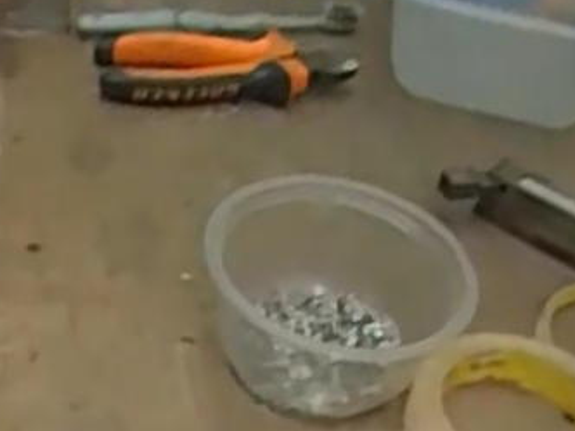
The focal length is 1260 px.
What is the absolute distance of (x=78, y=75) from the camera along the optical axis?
698 millimetres

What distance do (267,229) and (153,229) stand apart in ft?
0.24

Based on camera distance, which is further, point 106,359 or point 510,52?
point 510,52

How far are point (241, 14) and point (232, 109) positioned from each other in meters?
0.10

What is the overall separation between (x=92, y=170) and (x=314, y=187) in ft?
0.43

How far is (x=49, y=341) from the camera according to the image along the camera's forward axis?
1.819ft

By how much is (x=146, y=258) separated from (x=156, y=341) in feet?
0.18

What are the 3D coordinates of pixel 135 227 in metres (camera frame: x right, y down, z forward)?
(-0.074, 0.006, 0.610)

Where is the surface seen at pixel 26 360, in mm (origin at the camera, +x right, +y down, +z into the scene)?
(-112, 63, 534)

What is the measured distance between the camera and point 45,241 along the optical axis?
593 millimetres

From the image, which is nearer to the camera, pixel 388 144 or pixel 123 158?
pixel 123 158

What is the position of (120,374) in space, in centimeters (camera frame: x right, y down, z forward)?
(-7.2, 6.8, 53.6)

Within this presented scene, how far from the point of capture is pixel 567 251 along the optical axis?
0.66 m

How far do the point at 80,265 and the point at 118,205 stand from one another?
0.153ft

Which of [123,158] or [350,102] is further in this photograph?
[350,102]

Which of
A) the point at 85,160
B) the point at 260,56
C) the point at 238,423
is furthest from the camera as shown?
the point at 260,56

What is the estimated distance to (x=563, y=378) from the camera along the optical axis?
0.58m

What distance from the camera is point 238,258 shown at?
56.7cm

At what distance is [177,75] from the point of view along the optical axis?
2.249 feet

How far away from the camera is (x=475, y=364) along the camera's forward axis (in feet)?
1.89

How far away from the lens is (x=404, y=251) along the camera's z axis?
1.876ft

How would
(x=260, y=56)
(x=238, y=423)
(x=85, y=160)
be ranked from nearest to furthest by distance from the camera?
(x=238, y=423) → (x=85, y=160) → (x=260, y=56)

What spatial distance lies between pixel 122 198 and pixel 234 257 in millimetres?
89
